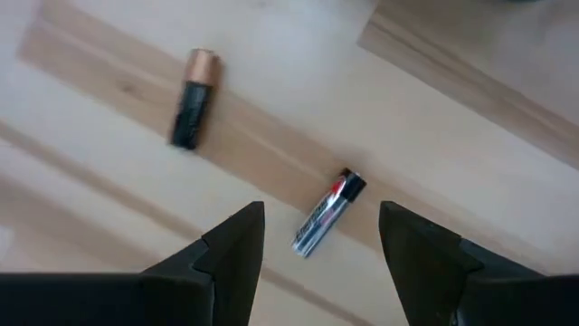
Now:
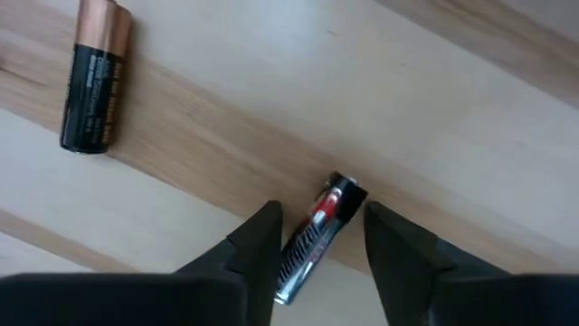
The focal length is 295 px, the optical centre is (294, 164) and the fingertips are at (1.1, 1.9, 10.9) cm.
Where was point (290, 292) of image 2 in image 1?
[308, 249]
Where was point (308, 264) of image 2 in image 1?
[321, 229]
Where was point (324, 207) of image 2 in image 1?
[338, 189]
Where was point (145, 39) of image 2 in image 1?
[227, 77]
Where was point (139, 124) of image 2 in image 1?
[216, 132]
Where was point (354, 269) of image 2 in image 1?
[355, 239]
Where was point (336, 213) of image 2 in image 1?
[343, 195]
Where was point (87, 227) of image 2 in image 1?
[178, 203]
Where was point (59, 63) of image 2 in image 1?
[170, 90]
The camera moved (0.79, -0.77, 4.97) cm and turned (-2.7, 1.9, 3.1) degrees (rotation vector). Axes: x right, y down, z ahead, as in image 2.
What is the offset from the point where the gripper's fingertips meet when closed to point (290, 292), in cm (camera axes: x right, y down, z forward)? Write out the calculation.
Match in image 1: (308, 249)
Lens distortion: small
Without the rotation = (308, 249) rotated by (2.7, -1.9, -3.1) degrees = (302, 233)
Shift in y = 233 - 292 = -59 px
Pixels from centre = 233 - 164 = 69 px
Depth = (focal length * move down - pixels from centre * move ahead) / shift = (295 * (-0.77) - 69 * 4.97) / (-59) = (-227.15 - 342.93) / (-59) = -570.08 / (-59) = 9.7 cm
Right of the camera = (x - centre x) * depth / focal length = (290 - 294) * 9.7 / 295 = -0.1 cm
Down from the camera = (y - centre y) * depth / focal length = (292 - 164) * 9.7 / 295 = 4.2 cm
From the fingertips = (right, down, depth) - fingertips = (-0.1, 4.2, 9.7) - (1.1, 1.9, 10.9) = (-1.2, 2.3, -1.2) cm
Between the fingers? maybe
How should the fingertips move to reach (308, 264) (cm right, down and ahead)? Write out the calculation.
Match in image 1: (321, 229)
Lens distortion: small
Without the rotation = (321, 229) rotated by (2.7, -1.9, -3.1) degrees = (314, 213)
Shift in y = 213 - 264 = -51 px
Pixels from centre = 213 - 164 = 49 px
Depth = (focal length * move down - pixels from centre * move ahead) / shift = (295 * (-0.77) - 49 * 4.97) / (-51) = (-227.15 - 243.53) / (-51) = -470.68 / (-51) = 9.2 cm
Right of the camera = (x - centre x) * depth / focal length = (308 - 294) * 9.2 / 295 = 0.4 cm
Down from the camera = (y - centre y) * depth / focal length = (264 - 164) * 9.2 / 295 = 3.1 cm
From the fingertips = (right, down, depth) - fingertips = (0.4, 3.1, 9.2) - (1.1, 1.9, 10.9) = (-0.7, 1.2, -1.7) cm
Between the fingers? yes
